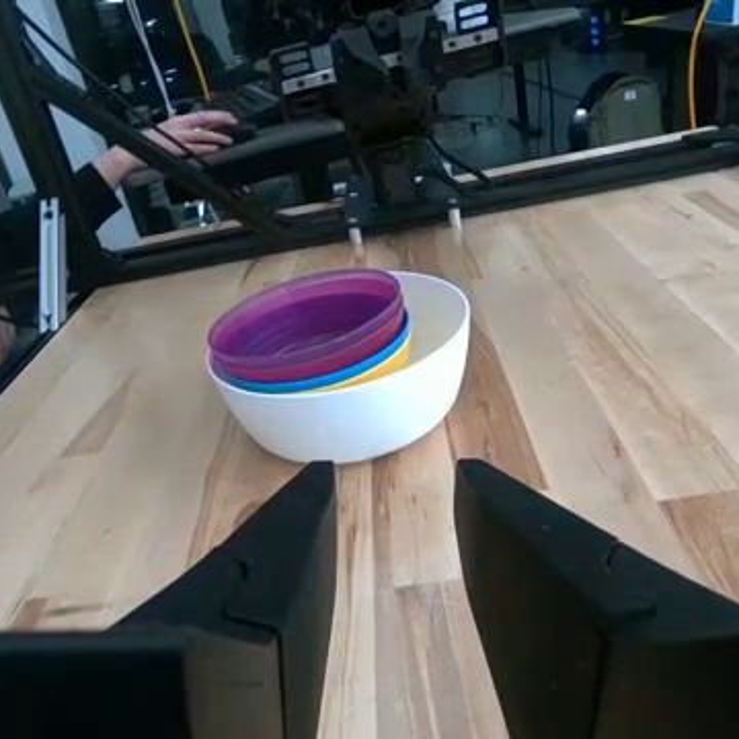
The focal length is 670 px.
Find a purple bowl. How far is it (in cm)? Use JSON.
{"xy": [302, 329], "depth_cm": 44.1}
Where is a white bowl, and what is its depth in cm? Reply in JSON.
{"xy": [349, 423], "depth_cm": 34.4}
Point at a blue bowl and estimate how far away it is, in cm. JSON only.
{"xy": [276, 389], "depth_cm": 34.6}
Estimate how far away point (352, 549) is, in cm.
31.7
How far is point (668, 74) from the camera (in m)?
2.908
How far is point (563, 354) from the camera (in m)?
0.430
